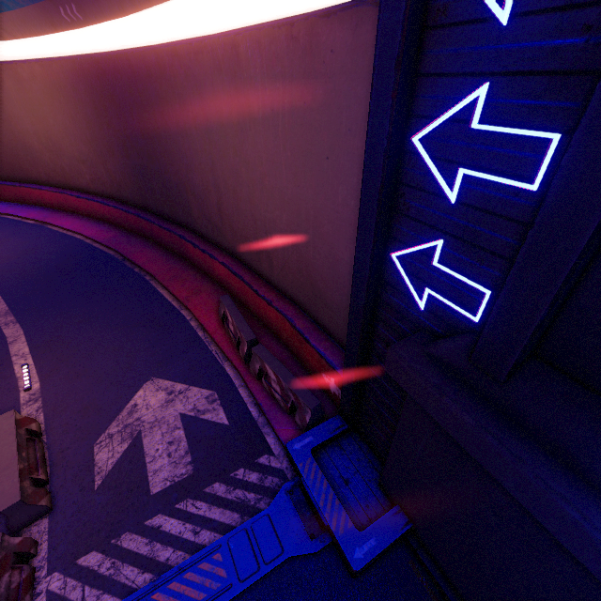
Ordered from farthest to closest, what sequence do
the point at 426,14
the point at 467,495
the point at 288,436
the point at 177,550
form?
1. the point at 288,436
2. the point at 177,550
3. the point at 467,495
4. the point at 426,14

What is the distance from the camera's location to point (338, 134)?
203 inches

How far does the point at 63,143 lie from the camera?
1677 cm

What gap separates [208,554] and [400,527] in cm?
350

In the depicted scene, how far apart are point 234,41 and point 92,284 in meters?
10.9

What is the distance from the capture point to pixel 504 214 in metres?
2.79

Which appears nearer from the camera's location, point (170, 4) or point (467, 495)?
point (467, 495)

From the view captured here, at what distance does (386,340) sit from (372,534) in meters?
3.51

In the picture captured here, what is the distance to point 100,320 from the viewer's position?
10.9 metres

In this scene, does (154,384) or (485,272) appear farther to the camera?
(154,384)

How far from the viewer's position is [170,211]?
14031 millimetres

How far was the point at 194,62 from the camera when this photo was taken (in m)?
8.13

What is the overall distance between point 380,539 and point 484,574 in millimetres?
1665

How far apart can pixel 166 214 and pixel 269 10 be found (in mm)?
10411

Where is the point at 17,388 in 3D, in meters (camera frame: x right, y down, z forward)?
(-8.07, 2.50, 8.57)

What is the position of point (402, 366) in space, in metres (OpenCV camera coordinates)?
(1.28, 0.83, 3.78)

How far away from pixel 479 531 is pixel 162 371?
27.0 ft

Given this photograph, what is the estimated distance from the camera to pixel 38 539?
226 inches

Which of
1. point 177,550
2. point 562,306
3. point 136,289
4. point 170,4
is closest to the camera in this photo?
point 562,306

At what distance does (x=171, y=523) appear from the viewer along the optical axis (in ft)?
19.4

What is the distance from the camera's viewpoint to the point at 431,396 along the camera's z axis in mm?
3482

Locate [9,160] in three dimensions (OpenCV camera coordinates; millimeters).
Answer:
(-19057, -9205, 19703)

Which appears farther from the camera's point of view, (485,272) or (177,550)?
(177,550)
